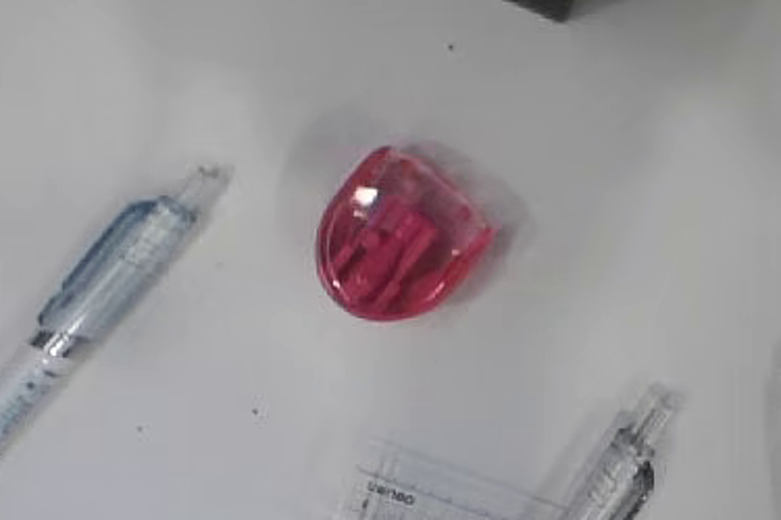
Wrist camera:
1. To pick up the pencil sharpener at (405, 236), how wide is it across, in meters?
About 0.037 m.
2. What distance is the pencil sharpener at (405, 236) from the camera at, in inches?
About 9.8 in.
